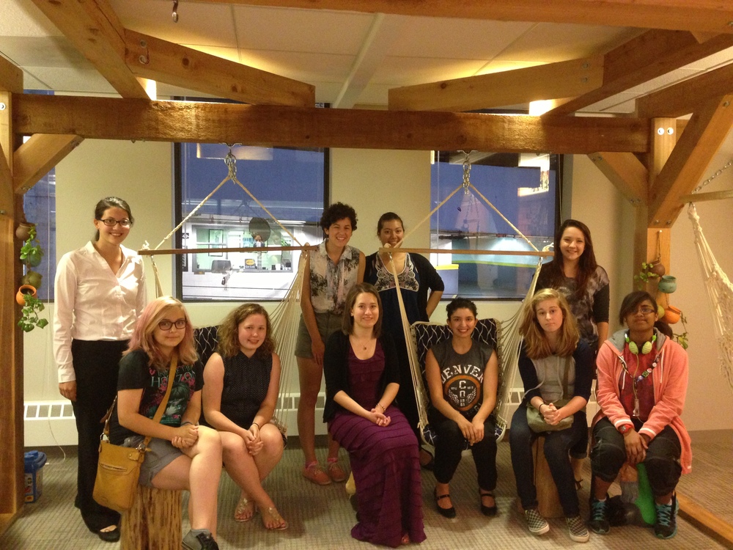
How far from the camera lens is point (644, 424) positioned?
2426mm

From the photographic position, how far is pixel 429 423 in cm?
267

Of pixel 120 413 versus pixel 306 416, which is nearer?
pixel 120 413

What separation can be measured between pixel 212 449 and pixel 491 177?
8.34 ft

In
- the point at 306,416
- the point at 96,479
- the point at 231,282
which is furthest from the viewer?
the point at 231,282

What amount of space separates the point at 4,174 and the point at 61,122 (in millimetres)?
314

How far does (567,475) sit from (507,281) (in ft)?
5.35

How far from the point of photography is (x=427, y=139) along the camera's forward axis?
2742 mm

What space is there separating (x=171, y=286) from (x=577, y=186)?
253 centimetres

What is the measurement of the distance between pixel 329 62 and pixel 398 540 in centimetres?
209

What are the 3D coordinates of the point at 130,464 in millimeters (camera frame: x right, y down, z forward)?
(-773, 620, 1950)

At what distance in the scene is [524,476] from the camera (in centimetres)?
249

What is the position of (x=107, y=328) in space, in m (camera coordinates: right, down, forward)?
(-1.01, 0.21, 2.32)

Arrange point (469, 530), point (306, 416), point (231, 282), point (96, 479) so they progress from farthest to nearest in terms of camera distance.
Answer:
point (231, 282)
point (306, 416)
point (469, 530)
point (96, 479)

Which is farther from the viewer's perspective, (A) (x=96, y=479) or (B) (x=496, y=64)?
(B) (x=496, y=64)

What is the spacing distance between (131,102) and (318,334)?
132cm

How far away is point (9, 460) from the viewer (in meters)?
2.51

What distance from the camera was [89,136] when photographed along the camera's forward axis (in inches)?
100

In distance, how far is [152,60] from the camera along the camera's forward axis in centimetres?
225

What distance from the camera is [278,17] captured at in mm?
2232

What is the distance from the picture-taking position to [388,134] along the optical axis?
8.91 feet

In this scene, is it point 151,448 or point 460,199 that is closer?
point 151,448

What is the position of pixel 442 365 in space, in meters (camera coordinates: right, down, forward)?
(0.34, 0.41, 2.71)
